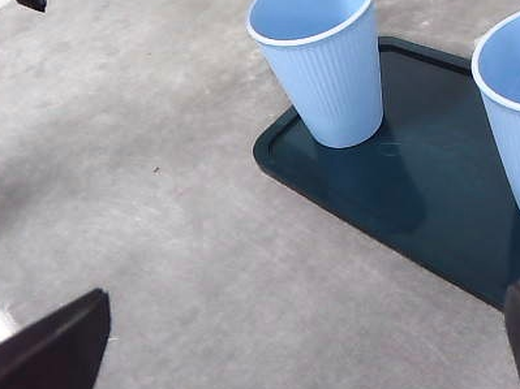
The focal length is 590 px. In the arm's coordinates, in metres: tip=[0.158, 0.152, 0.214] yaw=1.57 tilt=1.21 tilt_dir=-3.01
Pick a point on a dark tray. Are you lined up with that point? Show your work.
Dark tray: at (454, 246)
Where the gripper would land if it went straight down: below the picture
Gap right in the picture ≈ 0.027 m
Gap up in the picture ≈ 0.150 m
Picture right, in the arm's axes = (cos(yaw), sin(yaw)) = (cos(1.57), sin(1.57)) = (0.001, 1.000)
Picture up, in the arm's axes = (-sin(yaw), cos(yaw)) = (-1.000, 0.001)
Move = gap right × picture right + gap up × picture up = 0.027 × (0.001, 1.000) + 0.150 × (-1.000, 0.001) = (-0.150, 0.027) m
New position = tip + move = (0.158, 0.152) + (-0.150, 0.027) = (0.008, 0.179) m
Length of the move = √((-0.150)² + 0.027²) = 0.152 m
Lined up (within 0.02 m)? 0.152 ≥ 0.02, so no
